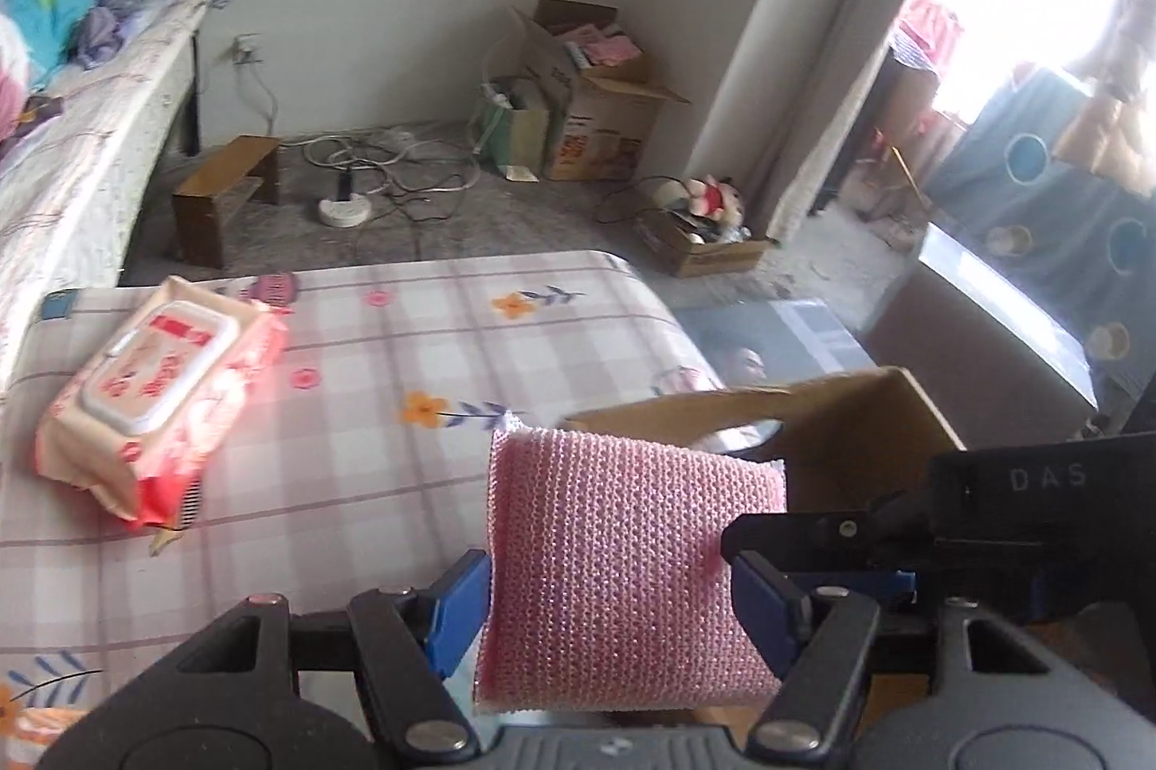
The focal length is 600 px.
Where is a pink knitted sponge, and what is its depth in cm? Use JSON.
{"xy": [609, 612], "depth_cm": 15.3}
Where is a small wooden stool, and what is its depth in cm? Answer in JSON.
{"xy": [242, 170], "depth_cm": 101.4}
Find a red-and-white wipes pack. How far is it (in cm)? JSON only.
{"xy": [136, 425], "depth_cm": 26.4}
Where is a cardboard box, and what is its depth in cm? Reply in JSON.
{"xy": [663, 228], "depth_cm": 144.8}
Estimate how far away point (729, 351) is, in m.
0.637
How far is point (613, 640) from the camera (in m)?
0.151
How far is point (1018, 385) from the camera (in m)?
1.077
